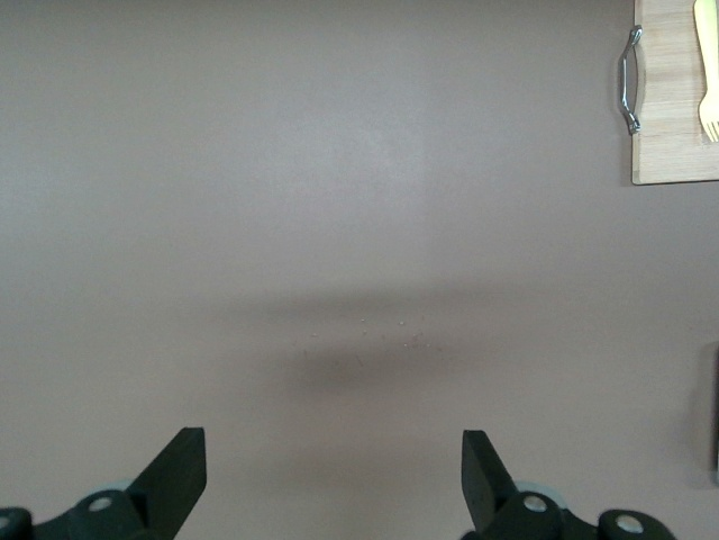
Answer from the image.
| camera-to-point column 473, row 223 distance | 0.535 meters. |
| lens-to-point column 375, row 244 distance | 0.540 meters. |
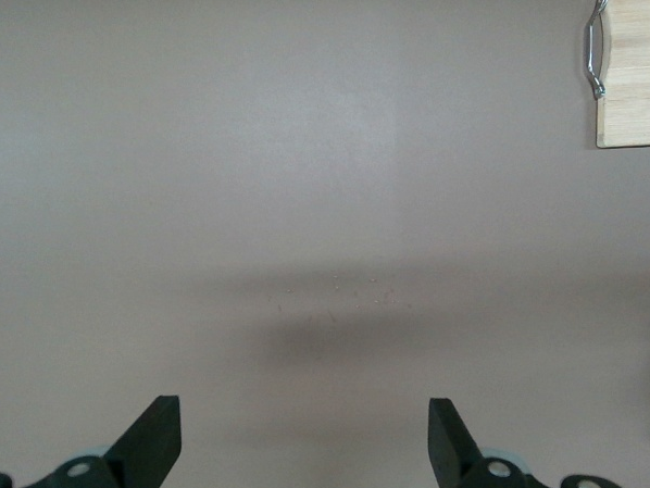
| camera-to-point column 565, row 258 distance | 0.543 meters. |
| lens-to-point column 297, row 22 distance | 0.513 meters. |
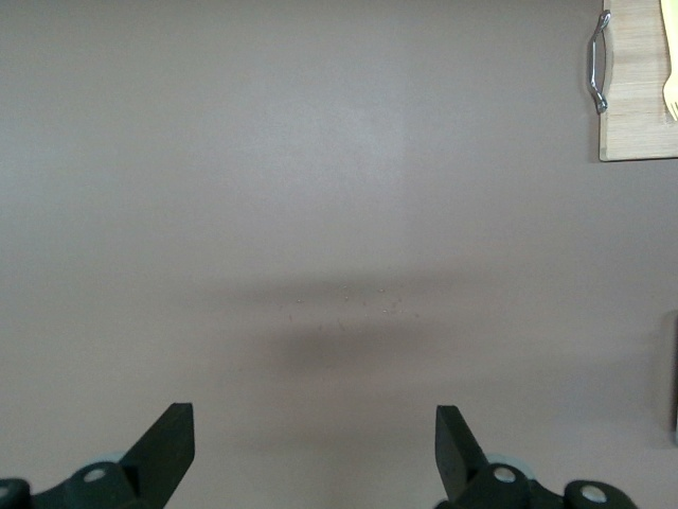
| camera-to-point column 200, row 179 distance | 0.537 meters. |
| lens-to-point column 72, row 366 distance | 0.577 meters. |
